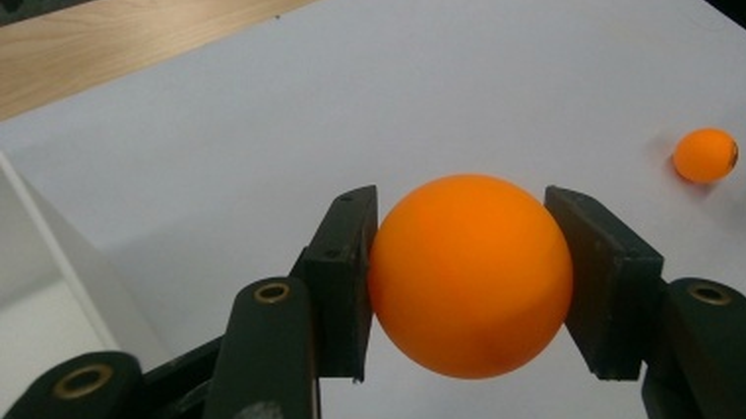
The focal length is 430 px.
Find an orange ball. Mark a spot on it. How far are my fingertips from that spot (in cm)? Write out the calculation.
Where the fingertips would meet: at (455, 223), depth ≈ 11.2 cm
Orange ball: at (471, 274), depth ≈ 8.0 cm
Ahead = object depth - fingertip depth = 8.0 - 11.2 = -3.2 cm
Right of the fingertips ≈ 0.0 cm
Down from the fingertips ≈ 0.9 cm
Total distance = √(ahead² + right² + down²) = √((-3.2)² + 0.0² + 0.9²) = 3.3 cm
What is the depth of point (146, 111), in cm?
27.3
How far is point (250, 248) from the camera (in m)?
0.25
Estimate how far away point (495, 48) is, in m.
0.36
